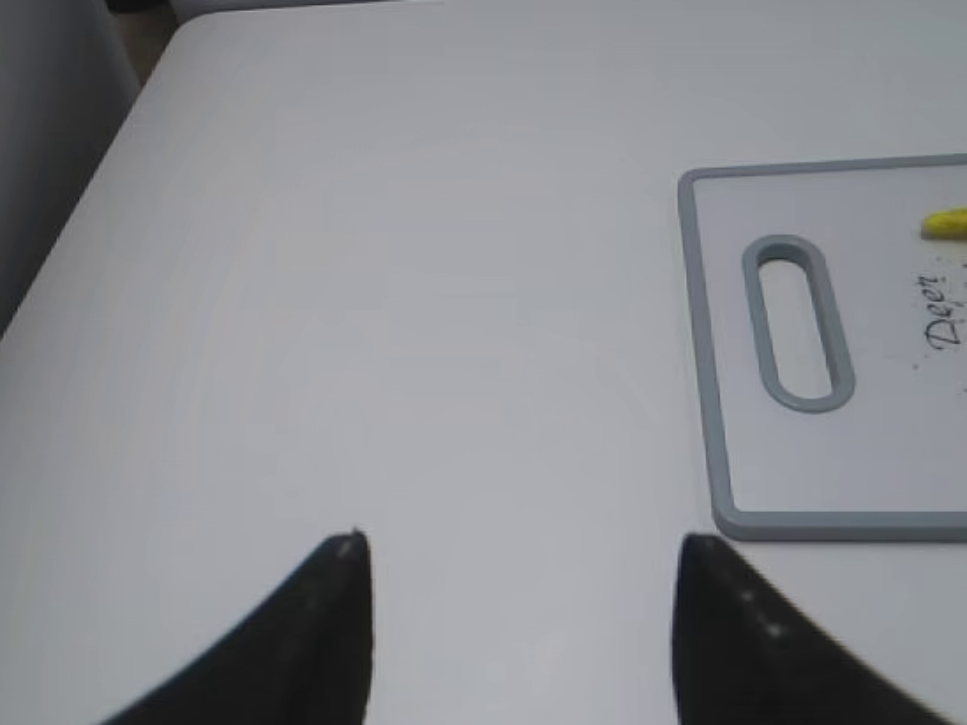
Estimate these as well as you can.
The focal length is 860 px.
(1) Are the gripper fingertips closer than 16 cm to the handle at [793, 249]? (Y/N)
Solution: N
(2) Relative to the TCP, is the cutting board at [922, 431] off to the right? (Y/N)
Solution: Y
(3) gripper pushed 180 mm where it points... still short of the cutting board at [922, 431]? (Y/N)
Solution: Y
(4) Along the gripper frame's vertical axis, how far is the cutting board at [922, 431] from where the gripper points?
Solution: 8.3 cm down
